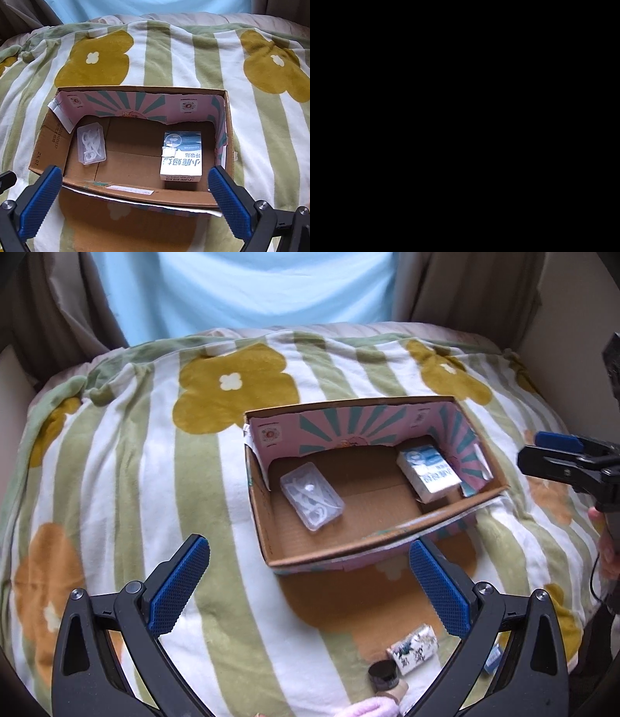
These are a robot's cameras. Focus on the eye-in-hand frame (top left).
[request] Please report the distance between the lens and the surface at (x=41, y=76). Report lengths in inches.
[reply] 18.6 in
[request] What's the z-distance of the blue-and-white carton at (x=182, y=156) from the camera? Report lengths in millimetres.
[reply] 279 mm
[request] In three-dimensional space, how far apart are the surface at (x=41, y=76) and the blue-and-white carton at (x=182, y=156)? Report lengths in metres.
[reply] 0.509 m
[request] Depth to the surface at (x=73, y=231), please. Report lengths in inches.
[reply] 10.7 in
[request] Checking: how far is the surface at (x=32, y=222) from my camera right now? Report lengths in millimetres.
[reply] 59 mm
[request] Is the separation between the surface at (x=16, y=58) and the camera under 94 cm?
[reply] Yep
